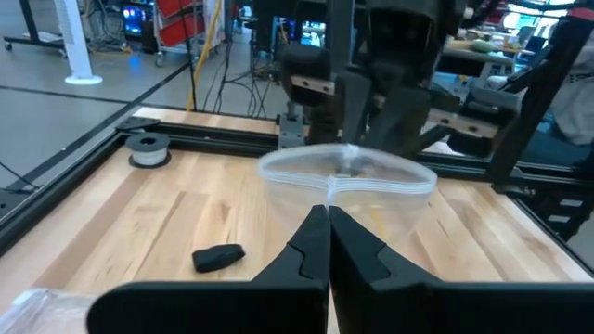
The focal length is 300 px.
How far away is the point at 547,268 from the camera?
41.2cm

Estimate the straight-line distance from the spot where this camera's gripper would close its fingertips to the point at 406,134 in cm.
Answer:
14.2

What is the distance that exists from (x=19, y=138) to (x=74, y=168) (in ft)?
6.848

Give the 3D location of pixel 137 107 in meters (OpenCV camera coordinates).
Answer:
(-1.393, -0.541, 2.575)

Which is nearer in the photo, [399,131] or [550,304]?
[550,304]

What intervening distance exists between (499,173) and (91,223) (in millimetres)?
698

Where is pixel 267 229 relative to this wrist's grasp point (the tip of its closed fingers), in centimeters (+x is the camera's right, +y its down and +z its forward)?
(-5.3, 6.1, 29.5)

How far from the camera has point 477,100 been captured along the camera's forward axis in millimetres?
209

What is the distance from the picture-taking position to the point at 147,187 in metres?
0.446

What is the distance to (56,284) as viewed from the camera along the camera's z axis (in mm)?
295

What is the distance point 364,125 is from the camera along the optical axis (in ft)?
0.730

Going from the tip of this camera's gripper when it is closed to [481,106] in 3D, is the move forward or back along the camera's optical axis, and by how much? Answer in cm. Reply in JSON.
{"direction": "forward", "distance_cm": 10.0}

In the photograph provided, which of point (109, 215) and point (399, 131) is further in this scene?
point (109, 215)

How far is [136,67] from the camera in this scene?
354.4cm

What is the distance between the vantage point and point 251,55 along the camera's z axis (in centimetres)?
353.4

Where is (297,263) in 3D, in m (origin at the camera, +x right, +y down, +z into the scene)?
(0.000, 0.020, 0.064)

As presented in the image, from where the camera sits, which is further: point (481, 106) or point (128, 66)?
point (128, 66)

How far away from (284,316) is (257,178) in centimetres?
47.4

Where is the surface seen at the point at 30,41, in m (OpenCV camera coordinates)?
(-3.030, -1.448, 3.352)

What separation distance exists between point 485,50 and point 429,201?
24.04 inches

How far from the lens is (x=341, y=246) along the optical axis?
7.8 cm

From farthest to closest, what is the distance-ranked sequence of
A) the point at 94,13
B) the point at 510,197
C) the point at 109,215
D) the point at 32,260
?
the point at 94,13 > the point at 510,197 > the point at 109,215 > the point at 32,260

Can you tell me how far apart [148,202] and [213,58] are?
144.23 inches

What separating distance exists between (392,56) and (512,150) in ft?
1.594

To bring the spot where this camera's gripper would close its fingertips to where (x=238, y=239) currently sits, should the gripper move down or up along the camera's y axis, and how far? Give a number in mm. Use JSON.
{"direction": "down", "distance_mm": 70}

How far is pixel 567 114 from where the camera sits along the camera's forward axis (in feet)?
5.487

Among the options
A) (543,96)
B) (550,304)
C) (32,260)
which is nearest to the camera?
(550,304)
